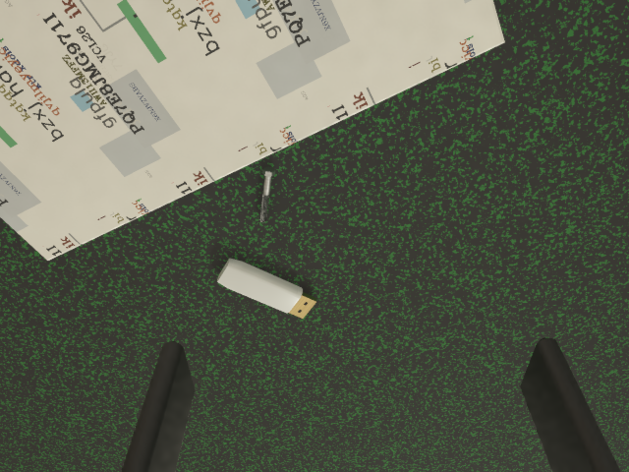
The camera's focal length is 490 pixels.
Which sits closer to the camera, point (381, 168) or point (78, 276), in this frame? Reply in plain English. It looks like point (381, 168) is nearer.
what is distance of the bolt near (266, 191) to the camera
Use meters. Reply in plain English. Close to 0.212 meters.
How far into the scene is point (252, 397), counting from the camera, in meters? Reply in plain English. It's about 0.303 meters away.
